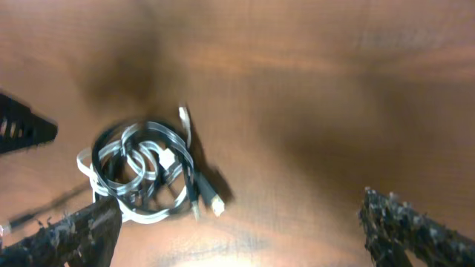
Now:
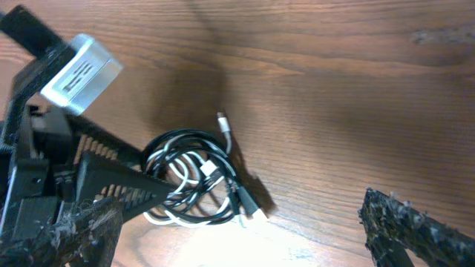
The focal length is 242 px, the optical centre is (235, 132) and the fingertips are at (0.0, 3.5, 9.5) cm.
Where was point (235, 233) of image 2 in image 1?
[192, 228]
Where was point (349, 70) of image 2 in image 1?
[303, 66]
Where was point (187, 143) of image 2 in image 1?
[144, 134]
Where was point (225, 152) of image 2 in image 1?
[185, 143]
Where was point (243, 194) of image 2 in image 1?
[202, 186]
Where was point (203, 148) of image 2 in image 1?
[162, 139]
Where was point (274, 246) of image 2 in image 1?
[231, 238]
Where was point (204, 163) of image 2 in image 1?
[162, 152]
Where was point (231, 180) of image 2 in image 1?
[190, 172]
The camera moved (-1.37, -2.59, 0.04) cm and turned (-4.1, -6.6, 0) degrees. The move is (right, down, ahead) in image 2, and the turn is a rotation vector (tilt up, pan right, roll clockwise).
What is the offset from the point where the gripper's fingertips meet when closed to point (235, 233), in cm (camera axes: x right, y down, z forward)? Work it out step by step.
Match in image 1: (192, 228)
Lens distortion: small
With the camera's turn undone = (192, 228) rotated by (4.1, 6.6, 0) degrees = (221, 207)
Disparity in y = 207 − 233 = -26 px
Pixels from centre = 207 − 132 = 75 px
Depth = (focal length × move down − pixels from centre × move ahead) / disparity = (242 × (-2.59) − 75 × 0.04) / (-26) = (-626.78 − 3) / (-26) = -629.78 / (-26) = 24.2 cm
Right of the camera = (x − centre x) × depth / focal length = (235 − 235) × 24.2 / 242 = 0.0 cm
Down from the camera = (y − centre y) × depth / focal length = (233 − 132) × 24.2 / 242 = 10.1 cm
From the fingertips = (right, down, depth) − fingertips = (0.0, 10.1, 24.2) − (0.0, 3.5, 9.5) = (0.0, 6.6, 14.7) cm
Between the fingers? no
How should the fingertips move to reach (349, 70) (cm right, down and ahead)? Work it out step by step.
Match in image 1: (303, 66)
Lens distortion: small
With the camera's turn undone = (303, 66) rotated by (4.1, 6.6, 0) degrees = (336, 44)
Disparity in y = 44 − 70 = -26 px
Pixels from centre = 44 − 132 = -88 px
Depth = (focal length × move down − pixels from centre × move ahead) / disparity = (242 × (-2.59) − (-88) × 0.04) / (-26) = (-626.78 − (-3.52)) / (-26) = -623.26 / (-26) = 24.0 cm
Right of the camera ≈ 11.5 cm
Down from the camera ≈ -6.3 cm
From the fingertips = (right, down, depth) − fingertips = (11.5, -6.3, 24.0) − (0.0, 3.5, 9.5) = (11.5, -9.8, 14.5) cm
Between the fingers? no
